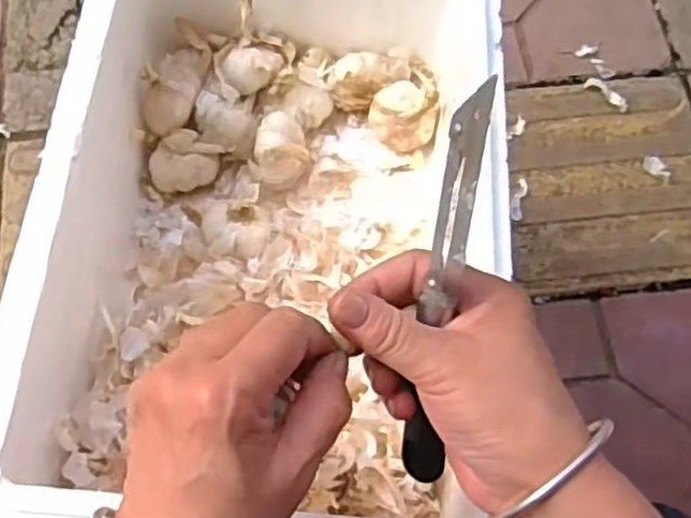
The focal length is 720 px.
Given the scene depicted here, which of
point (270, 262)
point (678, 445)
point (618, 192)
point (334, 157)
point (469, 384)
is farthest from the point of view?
point (618, 192)

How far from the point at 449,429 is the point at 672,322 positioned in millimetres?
673

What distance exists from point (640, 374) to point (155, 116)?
1.995ft

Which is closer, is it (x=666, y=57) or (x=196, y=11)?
(x=196, y=11)

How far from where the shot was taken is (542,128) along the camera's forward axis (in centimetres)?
97.6

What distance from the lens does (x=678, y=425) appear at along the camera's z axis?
2.700 feet

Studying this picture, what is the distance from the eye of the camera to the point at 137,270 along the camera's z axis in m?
0.560

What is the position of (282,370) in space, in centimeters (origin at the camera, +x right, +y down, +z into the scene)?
(-2.3, 4.1, 26.2)

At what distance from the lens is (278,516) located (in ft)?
0.863

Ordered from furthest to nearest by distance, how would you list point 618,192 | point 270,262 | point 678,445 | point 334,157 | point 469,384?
point 618,192 > point 678,445 > point 334,157 > point 270,262 > point 469,384

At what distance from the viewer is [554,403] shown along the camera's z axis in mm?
274

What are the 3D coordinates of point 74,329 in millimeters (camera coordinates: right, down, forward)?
(-177, 46, 458)

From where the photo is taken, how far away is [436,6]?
22.51 inches

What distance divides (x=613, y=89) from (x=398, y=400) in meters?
0.811

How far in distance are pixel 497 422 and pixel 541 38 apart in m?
0.856

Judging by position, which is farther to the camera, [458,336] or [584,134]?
[584,134]

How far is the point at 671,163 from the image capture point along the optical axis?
0.946 m

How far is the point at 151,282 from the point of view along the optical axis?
554mm

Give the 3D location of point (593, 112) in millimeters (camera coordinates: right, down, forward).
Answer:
(328, -195, 985)

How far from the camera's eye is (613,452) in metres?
0.830

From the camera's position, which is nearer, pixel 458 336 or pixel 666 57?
pixel 458 336

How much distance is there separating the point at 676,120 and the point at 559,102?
0.495ft

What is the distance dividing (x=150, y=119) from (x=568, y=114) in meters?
0.614
